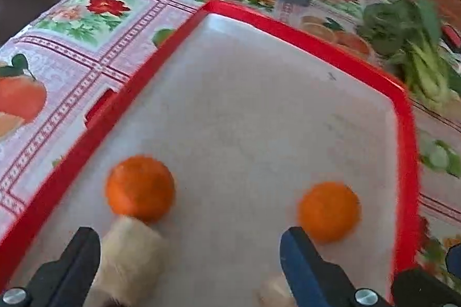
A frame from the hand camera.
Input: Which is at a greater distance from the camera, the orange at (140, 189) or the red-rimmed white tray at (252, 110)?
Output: red-rimmed white tray
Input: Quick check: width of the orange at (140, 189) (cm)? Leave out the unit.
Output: 3.5
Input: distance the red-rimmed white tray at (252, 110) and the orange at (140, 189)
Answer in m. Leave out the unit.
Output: 0.117
